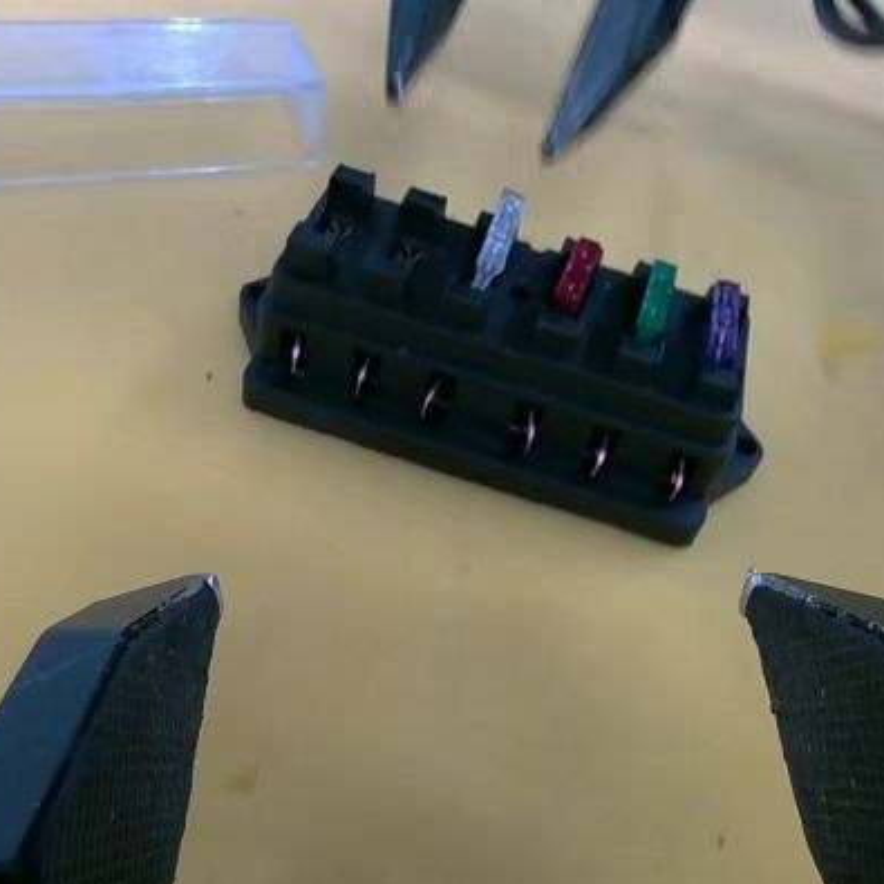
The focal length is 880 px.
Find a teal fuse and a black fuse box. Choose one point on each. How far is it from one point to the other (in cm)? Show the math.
Teal fuse: at (654, 307), depth ~ 17.6 cm
Black fuse box: at (491, 386), depth ~ 17.5 cm
Gap in the image plane ~ 3.7 cm
Depth gap = 17.6 - 17.5 = 0.1 cm
Total distance = sqrt(gap in the image plane**2 + depth gap**2) = sqrt(3.7**2 + 0.1**2) = 3.7 cm
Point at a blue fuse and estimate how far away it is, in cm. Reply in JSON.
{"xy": [728, 303], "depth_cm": 18.2}
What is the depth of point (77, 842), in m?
0.063
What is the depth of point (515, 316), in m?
0.177
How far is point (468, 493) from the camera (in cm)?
18.9
